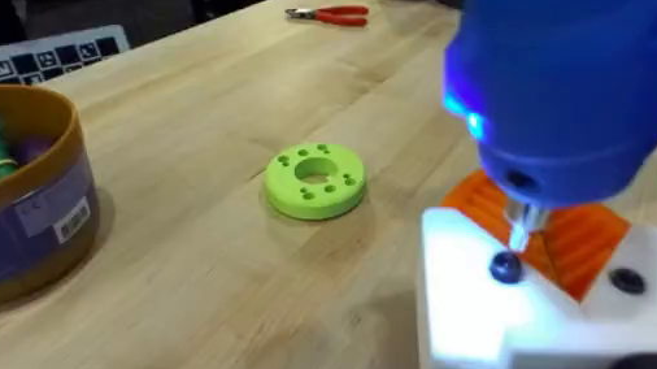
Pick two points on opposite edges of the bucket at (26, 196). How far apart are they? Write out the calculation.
Physical span ≈ 14.4 cm
Edges: (44, 89), (44, 286)
Span in the image = 286 − 89 = 197 px
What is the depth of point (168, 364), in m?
0.291
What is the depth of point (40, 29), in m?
2.785
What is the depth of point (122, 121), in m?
0.496
